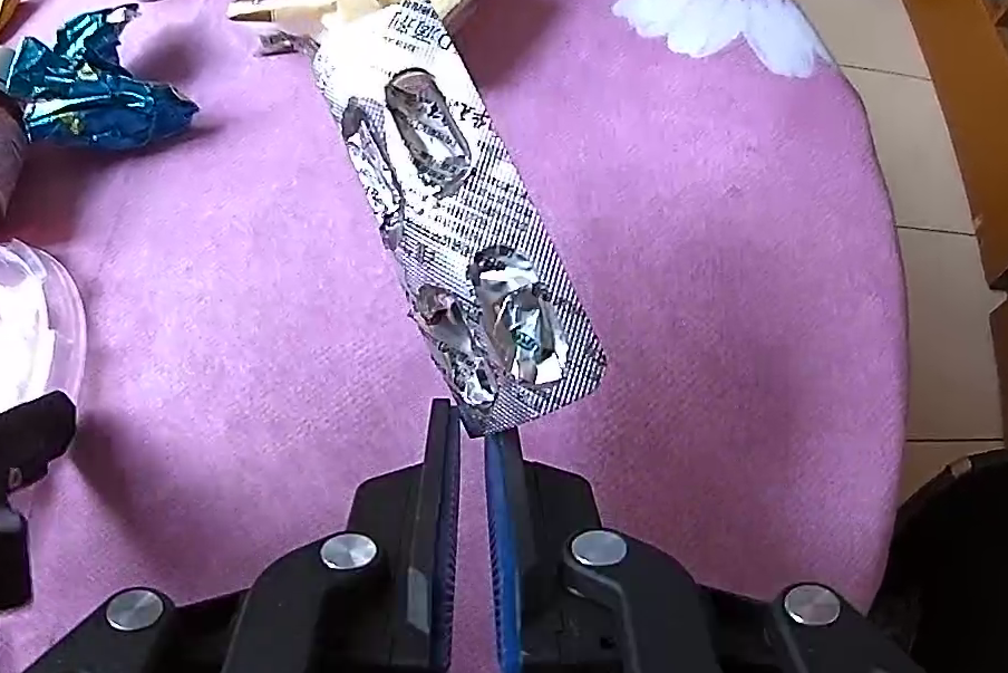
Query: Is the blue wrapper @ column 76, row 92 to the right of the silver foil blister pack or to the left of it, in the image?
A. left
B. right
Result: A
Query: If a person carried the blue wrapper to the silver foil blister pack, would they be moving it farther from the camera or closer to the camera?
A. farther
B. closer
Result: B
Query: Would the silver foil blister pack turn out narrow enough for fingers spreading to 10 millimetres?
A. Yes
B. No
Result: B
Query: Which direction on screen, down or up, brings the silver foil blister pack to the blue wrapper?
A. up
B. down
Result: A
